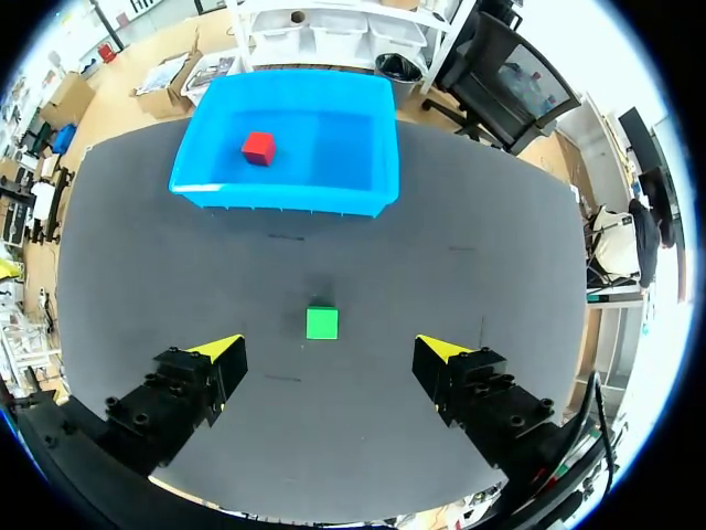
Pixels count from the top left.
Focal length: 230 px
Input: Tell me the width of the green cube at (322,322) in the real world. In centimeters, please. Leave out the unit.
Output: 3.0
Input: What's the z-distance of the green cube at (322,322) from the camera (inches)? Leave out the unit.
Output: 8.5
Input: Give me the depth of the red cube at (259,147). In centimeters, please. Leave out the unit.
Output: 22.9
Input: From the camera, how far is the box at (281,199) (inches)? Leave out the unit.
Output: 8.4
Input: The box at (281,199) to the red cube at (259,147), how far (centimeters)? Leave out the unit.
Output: 7.7
